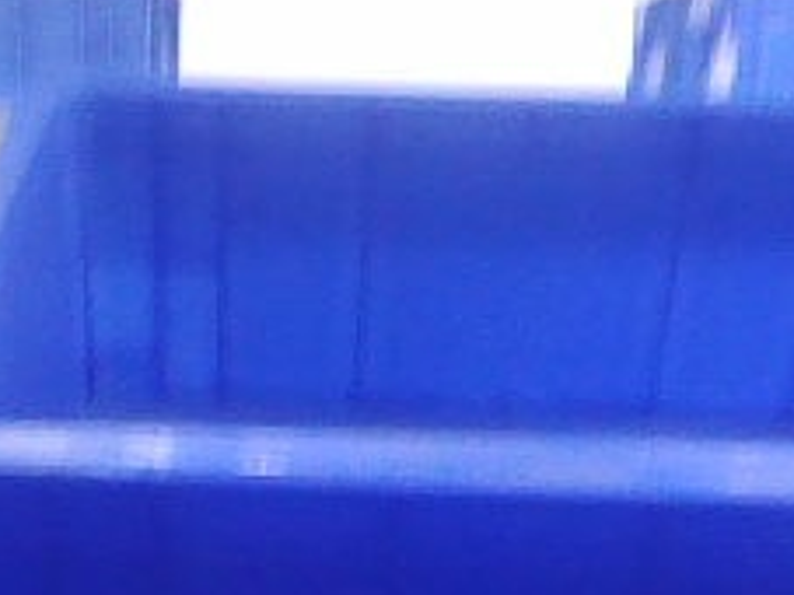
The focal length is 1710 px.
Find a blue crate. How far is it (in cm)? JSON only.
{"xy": [176, 253], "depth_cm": 76.1}
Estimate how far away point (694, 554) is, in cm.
45.6
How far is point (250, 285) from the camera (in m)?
0.769
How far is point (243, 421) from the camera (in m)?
0.799
